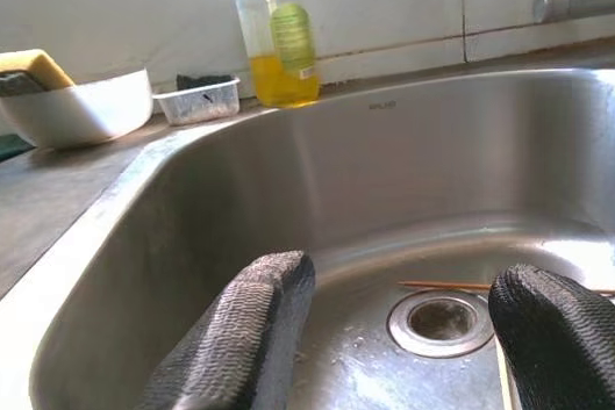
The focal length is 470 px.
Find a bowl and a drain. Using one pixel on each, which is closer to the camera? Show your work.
Bowl: pixel (94, 113), depth: about 41.3 cm
Drain: pixel (435, 324), depth: about 46.1 cm
Compare the depths: 41.3 < 46.1
Closer to the camera: bowl
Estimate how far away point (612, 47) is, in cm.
53.0
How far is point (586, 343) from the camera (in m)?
0.069
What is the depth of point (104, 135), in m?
0.428
